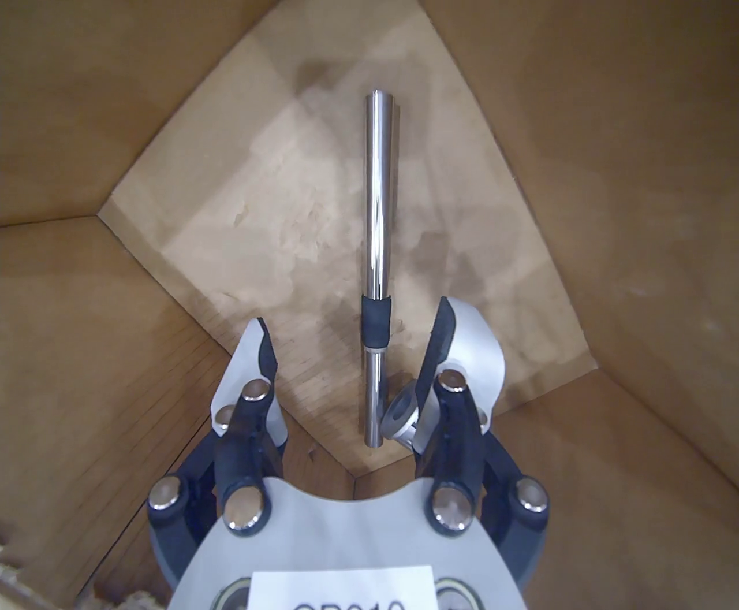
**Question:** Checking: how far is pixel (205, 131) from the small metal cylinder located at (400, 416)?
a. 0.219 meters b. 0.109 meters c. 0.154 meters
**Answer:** a

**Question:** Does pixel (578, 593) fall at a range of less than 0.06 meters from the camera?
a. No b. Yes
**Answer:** a

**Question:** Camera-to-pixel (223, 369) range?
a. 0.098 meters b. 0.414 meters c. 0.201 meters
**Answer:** c

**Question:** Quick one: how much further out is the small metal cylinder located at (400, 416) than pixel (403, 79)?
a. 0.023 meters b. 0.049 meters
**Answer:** b

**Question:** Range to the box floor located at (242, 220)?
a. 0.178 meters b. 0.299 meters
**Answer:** a

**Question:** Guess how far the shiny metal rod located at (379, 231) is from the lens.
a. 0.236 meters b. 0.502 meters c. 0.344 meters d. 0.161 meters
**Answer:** d

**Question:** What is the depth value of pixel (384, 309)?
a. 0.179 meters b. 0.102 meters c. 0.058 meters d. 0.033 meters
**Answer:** a

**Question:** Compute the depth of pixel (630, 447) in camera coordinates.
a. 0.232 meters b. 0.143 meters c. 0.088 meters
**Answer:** b

